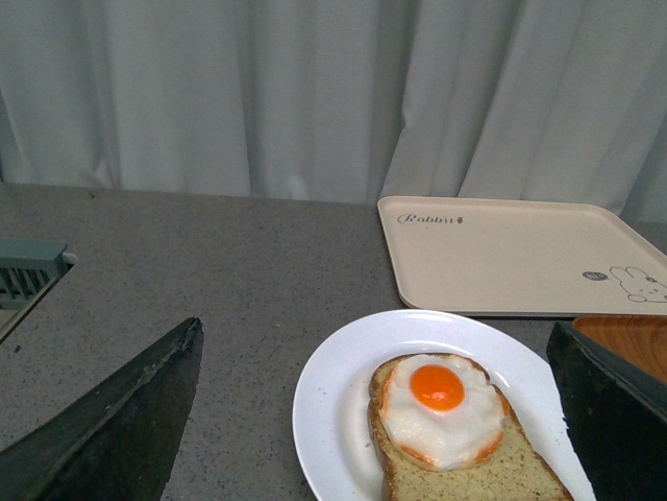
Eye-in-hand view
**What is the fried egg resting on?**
A slice of bread

**Find the depth of the vent-like grille at column 26, row 277.**
18.1 inches

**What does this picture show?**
A gripper's two dark fingers reach over a speckled grey surface with food on a white plate, a cream board, part of a wooden item and a slotted green object, in front of a pale curtain.

**Measured from the camera, is the point at column 334, row 407 farther than the surface at column 33, row 270? (yes/no)**
no

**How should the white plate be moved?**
Grip it by the rim and keep it level so the food on it doesn't slide off.

**From the viewpoint of this shot, is the surface at column 519, row 158 under 32 inches away? (yes/no)**
yes

